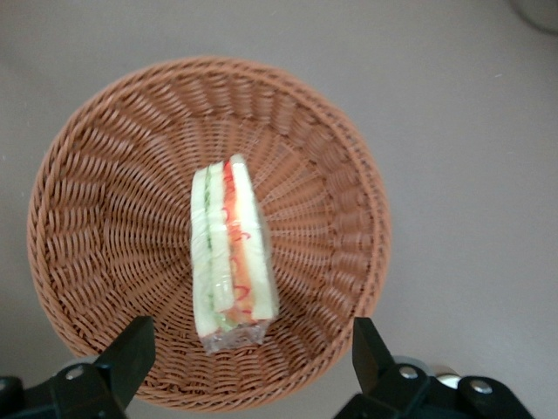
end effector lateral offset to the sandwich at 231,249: Left by 2 cm.
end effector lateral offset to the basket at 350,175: Right by 7 cm.
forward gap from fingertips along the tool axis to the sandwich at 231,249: 7 cm.
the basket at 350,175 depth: 29 cm.
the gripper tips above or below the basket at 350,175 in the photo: Below.
